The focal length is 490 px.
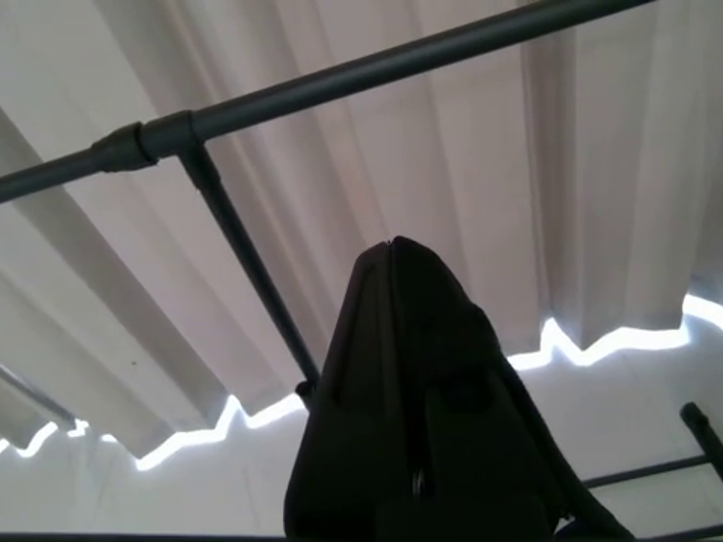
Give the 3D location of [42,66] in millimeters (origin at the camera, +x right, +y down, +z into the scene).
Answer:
(-488, -313, 738)

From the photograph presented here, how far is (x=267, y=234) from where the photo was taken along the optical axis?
3.327 feet

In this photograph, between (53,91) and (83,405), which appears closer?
(53,91)

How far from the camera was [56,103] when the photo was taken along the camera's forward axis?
0.773 metres

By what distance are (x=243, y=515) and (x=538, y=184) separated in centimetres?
110.1

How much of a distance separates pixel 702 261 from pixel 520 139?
2.306 ft

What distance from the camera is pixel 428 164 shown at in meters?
0.912

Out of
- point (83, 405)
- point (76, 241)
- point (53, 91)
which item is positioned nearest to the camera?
point (53, 91)

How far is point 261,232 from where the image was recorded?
100.0cm

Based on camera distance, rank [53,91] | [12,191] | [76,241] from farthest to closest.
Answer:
[76,241], [53,91], [12,191]

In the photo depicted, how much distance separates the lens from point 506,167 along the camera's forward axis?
0.927 meters

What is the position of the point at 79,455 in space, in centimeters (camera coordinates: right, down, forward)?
(-90.0, 58.9, 153.6)

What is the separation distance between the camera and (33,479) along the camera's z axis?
1521mm

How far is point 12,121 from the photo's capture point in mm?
798

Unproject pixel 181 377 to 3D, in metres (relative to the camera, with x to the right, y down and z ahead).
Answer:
(-0.473, 0.279, 1.280)

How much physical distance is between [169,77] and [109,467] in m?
1.234

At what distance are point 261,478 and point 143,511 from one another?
0.354 meters

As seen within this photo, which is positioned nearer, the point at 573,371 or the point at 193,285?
the point at 193,285

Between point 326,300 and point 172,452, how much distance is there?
0.742 meters

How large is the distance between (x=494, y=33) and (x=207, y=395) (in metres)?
1.255

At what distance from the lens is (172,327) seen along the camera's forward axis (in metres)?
1.186

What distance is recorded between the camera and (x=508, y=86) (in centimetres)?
81.9
